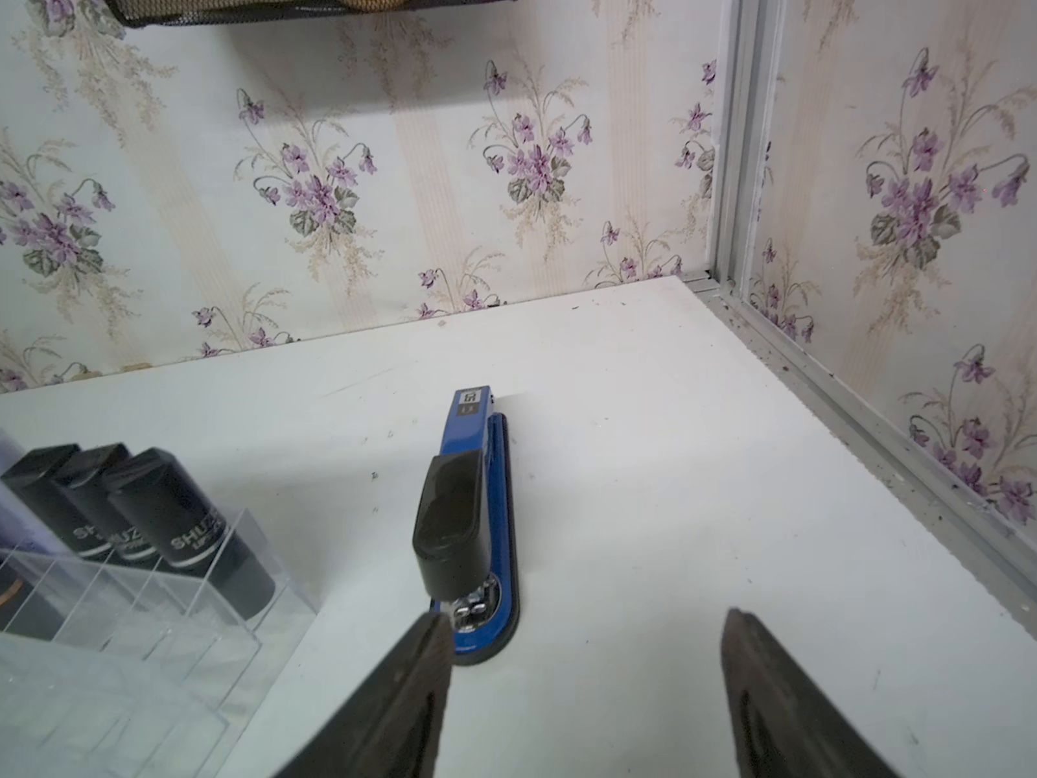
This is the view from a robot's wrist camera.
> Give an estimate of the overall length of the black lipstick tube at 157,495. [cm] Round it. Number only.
8
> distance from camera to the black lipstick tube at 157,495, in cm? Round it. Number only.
15
